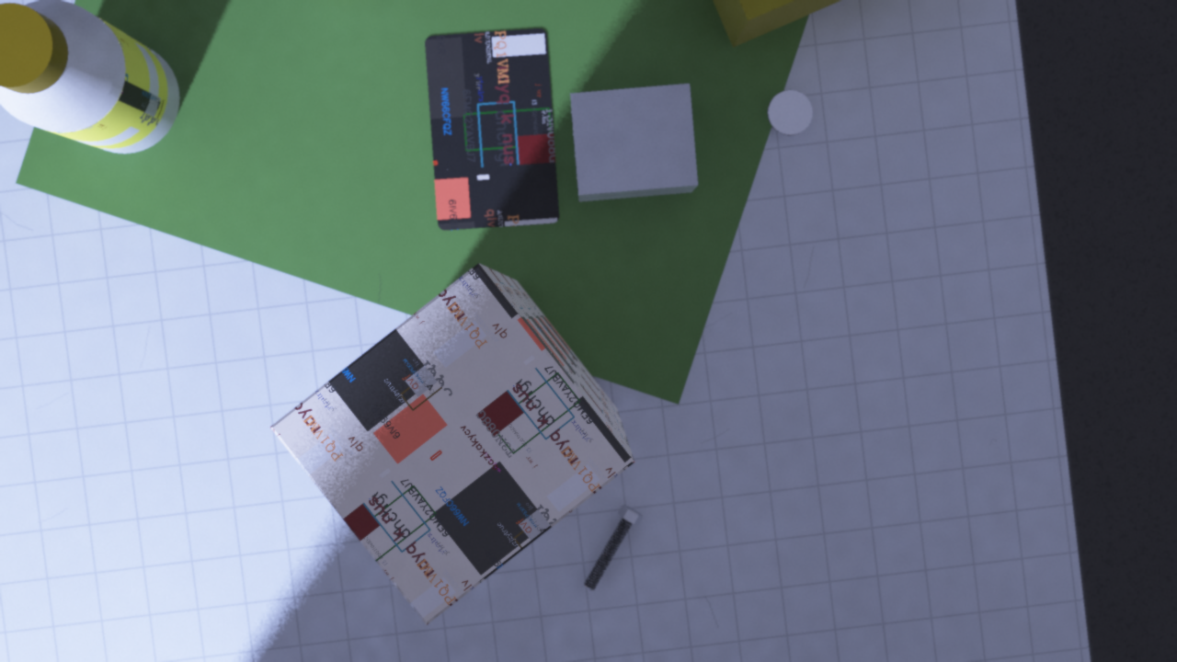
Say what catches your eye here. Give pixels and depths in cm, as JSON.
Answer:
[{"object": "card", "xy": [492, 129], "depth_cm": 52.7}, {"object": "bolt", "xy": [612, 544], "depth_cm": 52.5}]

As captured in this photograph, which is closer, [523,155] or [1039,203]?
[523,155]

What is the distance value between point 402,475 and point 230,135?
0.826 ft

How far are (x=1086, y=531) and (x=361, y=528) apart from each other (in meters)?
0.978

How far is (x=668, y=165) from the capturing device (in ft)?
1.634

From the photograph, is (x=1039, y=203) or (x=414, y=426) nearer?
(x=414, y=426)

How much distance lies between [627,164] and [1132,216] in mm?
814

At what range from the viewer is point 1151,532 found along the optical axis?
114.3cm

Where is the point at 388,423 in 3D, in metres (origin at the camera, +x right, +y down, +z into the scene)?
(-0.057, 0.026, 0.338)

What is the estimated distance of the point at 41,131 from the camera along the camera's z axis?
528mm

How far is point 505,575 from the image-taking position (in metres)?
0.533

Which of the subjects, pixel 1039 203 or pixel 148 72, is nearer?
pixel 148 72

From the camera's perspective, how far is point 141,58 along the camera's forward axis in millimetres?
486

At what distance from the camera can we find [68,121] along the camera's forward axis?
1.489ft

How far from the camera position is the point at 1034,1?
1.134m

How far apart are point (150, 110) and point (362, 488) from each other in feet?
0.794

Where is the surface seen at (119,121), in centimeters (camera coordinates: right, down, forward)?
(-18.9, -8.4, 48.0)

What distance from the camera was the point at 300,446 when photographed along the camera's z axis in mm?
338
